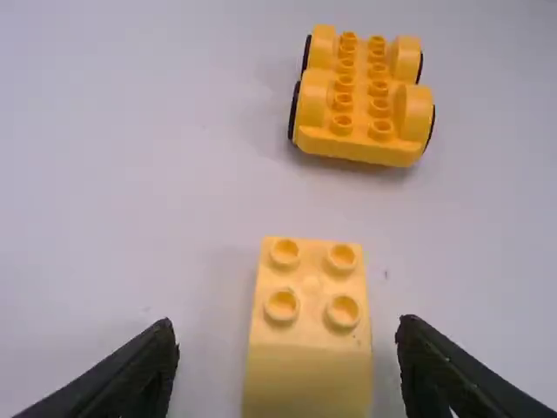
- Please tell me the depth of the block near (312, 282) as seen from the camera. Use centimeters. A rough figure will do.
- 9 centimeters
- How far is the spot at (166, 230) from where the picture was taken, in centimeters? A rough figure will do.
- 13 centimeters
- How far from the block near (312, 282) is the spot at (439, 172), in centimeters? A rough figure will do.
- 10 centimeters
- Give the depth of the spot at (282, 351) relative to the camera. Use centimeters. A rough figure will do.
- 8 centimeters
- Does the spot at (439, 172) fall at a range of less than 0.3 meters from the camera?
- yep
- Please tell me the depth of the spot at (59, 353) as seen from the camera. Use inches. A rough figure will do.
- 4 inches
